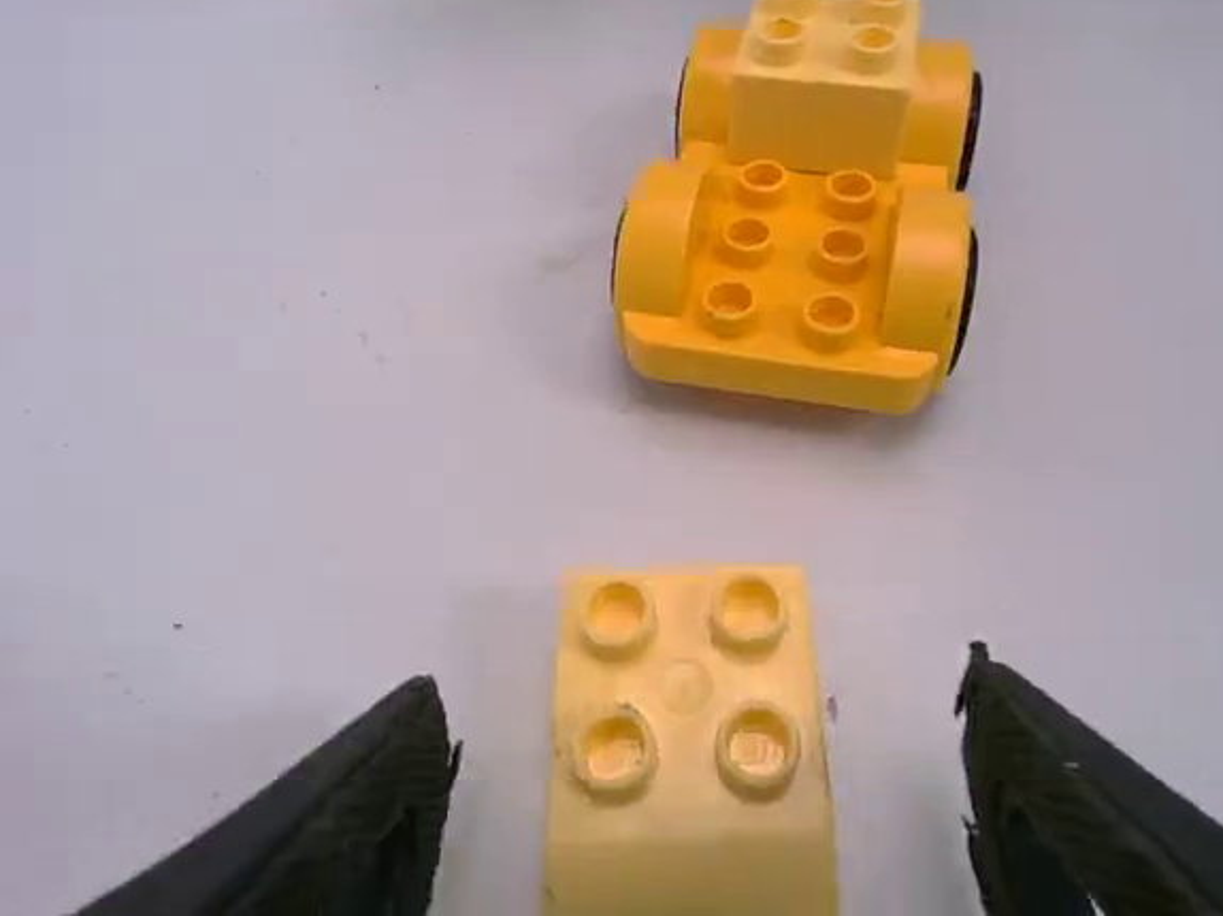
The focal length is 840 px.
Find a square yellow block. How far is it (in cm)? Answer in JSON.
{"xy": [691, 831], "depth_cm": 9.0}
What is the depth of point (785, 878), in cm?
8.9
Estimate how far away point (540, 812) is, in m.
0.11
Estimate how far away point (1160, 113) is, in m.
0.20
